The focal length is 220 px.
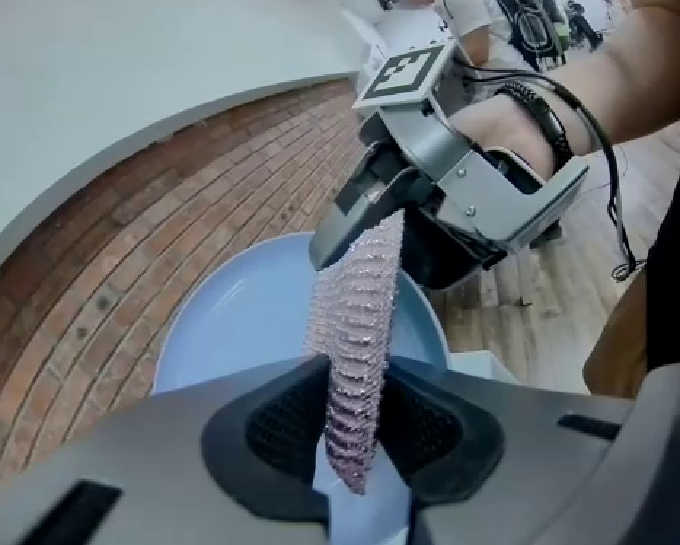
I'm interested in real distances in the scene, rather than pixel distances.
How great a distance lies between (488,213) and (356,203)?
8.0 cm

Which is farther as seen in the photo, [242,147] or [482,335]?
[482,335]

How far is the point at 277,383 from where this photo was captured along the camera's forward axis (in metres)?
0.07

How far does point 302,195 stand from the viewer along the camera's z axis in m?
0.94

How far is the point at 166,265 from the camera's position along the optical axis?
0.49m

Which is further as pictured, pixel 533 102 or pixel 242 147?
pixel 242 147

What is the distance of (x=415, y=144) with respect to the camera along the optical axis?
0.10m

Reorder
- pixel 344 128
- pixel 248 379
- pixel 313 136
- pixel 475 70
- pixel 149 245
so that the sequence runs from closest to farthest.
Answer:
1. pixel 248 379
2. pixel 475 70
3. pixel 149 245
4. pixel 313 136
5. pixel 344 128

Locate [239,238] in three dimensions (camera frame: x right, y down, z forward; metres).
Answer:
(-0.326, -0.107, 0.676)

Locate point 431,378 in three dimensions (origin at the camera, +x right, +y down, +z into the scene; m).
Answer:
(0.033, 0.040, 0.075)

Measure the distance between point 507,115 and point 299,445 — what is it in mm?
198

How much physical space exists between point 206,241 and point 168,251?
0.11 metres

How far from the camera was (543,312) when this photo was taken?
0.83 metres

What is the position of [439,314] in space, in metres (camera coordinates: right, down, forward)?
(0.575, 0.251, 1.220)

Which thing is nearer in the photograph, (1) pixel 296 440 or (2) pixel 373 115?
(1) pixel 296 440

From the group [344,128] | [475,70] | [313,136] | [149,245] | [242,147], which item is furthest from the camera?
[344,128]

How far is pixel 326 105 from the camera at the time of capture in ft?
4.24

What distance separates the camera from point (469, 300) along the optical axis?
45.09 inches

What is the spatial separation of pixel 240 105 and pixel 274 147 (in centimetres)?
24.0

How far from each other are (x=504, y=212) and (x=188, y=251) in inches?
26.66

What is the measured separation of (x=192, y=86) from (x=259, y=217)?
0.48 m

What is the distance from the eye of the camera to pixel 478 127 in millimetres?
98

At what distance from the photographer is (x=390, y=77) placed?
4.62 inches
